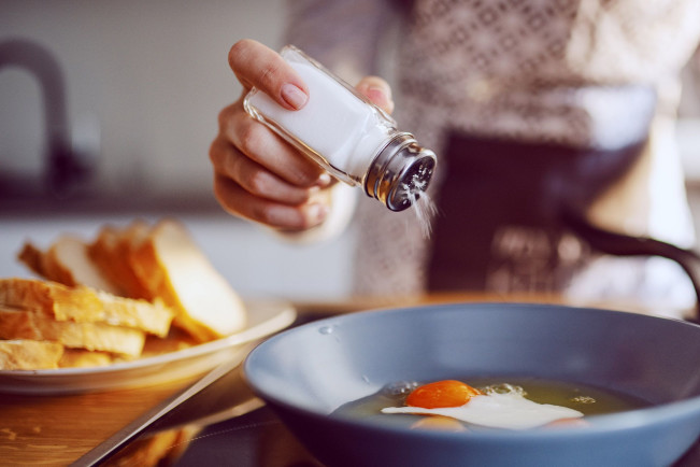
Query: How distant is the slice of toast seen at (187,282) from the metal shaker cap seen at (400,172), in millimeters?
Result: Approximately 202 mm
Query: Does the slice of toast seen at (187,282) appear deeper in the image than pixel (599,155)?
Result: No
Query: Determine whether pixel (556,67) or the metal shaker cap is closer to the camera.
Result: The metal shaker cap
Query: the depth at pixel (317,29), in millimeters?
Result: Approximately 887 mm
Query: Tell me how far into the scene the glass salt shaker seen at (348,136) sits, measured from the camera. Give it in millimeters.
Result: Approximately 554 mm
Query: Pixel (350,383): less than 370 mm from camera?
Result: No
